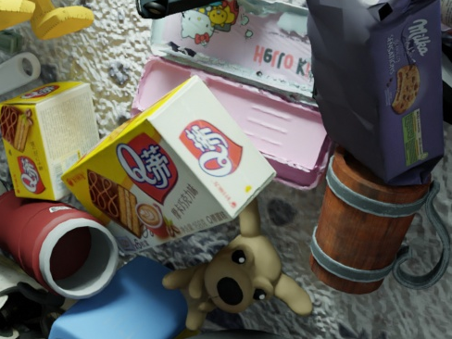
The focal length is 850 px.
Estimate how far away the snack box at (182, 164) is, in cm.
77.6
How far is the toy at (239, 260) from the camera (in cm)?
81.3
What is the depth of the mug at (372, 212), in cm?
71.0
